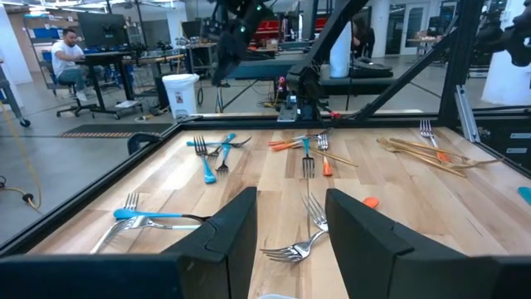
Find: distance between gripper tips and the handle at (x=209, y=175). Use inches. A rough figure will do. Number only. Answer: 16
